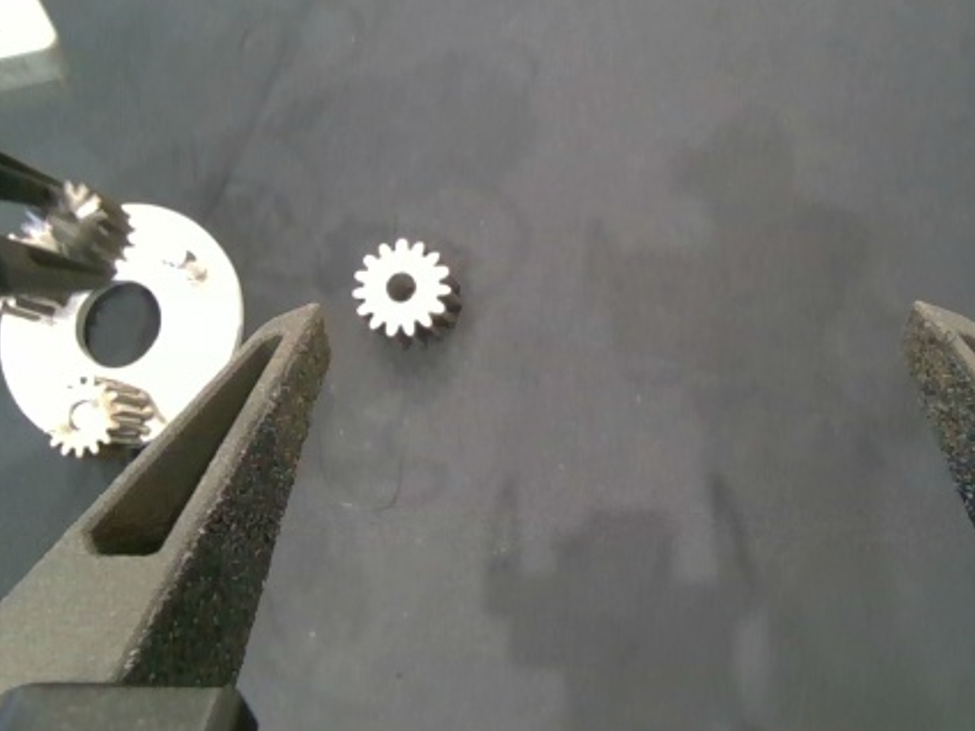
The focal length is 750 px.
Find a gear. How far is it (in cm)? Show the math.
Position in the image: (405, 290)
Endpoints: (369, 320), (444, 267)
Apparent span = √((444 − 369)² + (320 − 267)²) = 92 px
Physical span ≈ 4.7 cm
Distance = focal length × physical span ÷ apparent span = 750 × 4.7 ÷ 92 = 38.3 cm
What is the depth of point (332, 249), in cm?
41.4
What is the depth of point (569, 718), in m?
0.364
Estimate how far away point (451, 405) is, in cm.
39.4
